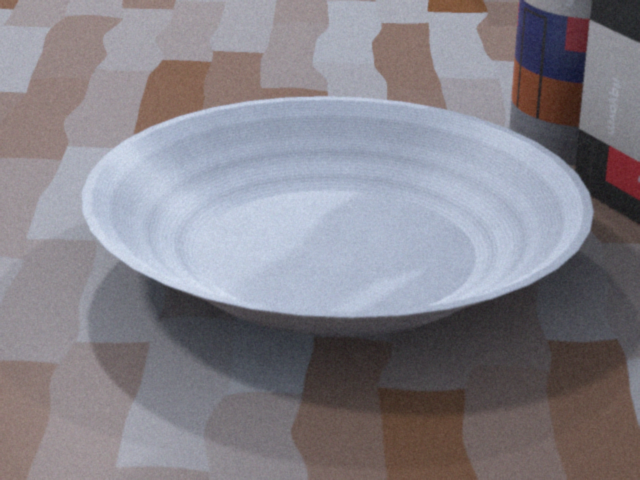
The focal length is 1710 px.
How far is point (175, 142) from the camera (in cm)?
57.1
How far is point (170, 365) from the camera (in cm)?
48.2
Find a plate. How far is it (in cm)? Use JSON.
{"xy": [337, 211], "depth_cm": 56.4}
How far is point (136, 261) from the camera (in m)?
0.486
